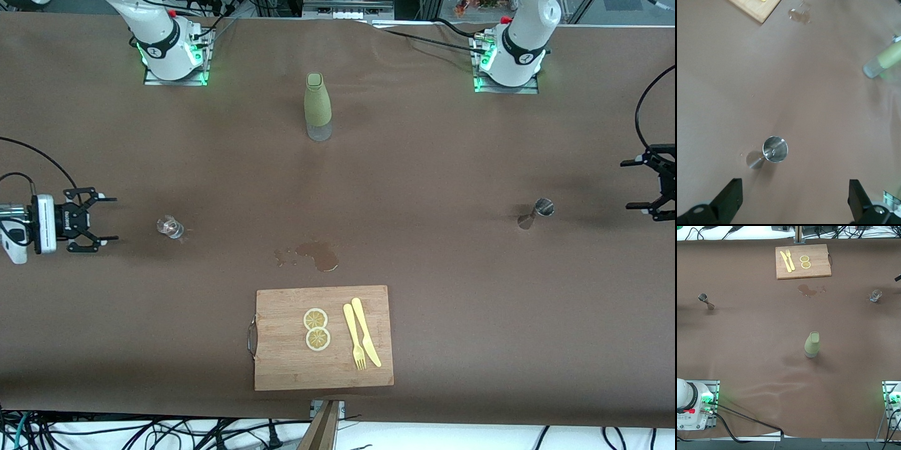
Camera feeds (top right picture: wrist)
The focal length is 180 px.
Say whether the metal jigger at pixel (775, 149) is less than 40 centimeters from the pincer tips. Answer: yes
